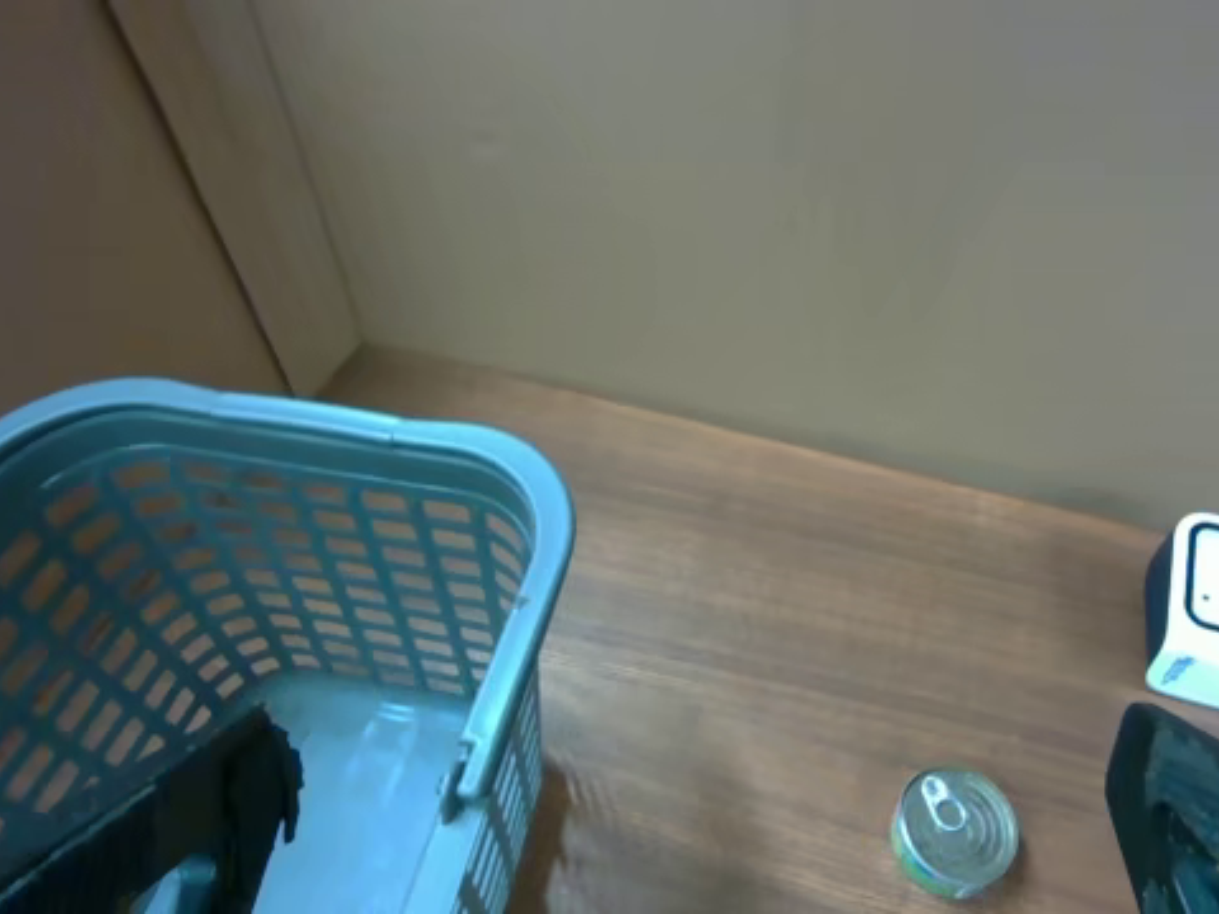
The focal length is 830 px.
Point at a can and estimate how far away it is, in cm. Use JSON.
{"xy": [956, 828], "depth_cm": 52.2}
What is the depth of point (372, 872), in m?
0.509
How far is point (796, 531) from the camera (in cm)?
72.7
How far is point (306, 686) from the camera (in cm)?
57.9
